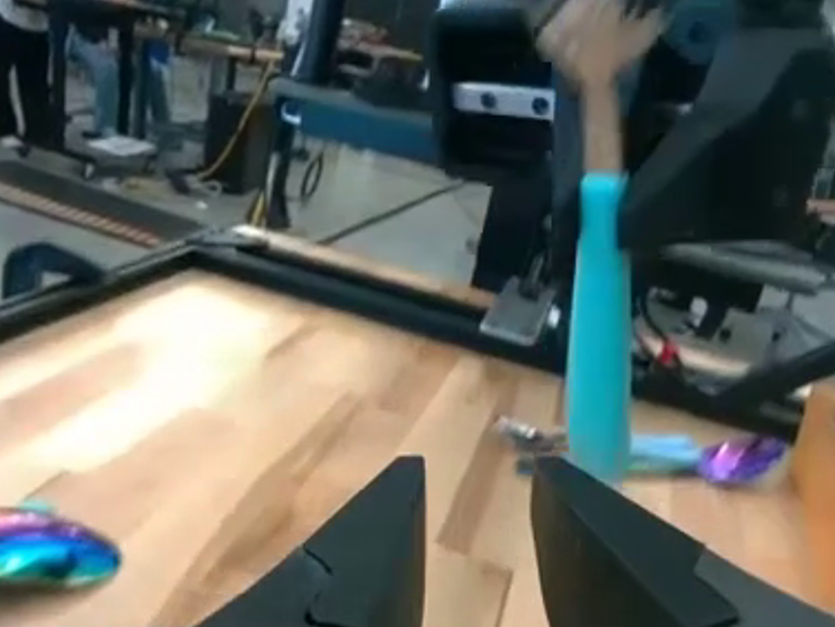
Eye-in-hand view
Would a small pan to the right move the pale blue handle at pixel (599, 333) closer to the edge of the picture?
No.
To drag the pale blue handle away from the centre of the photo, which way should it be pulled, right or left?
Right.
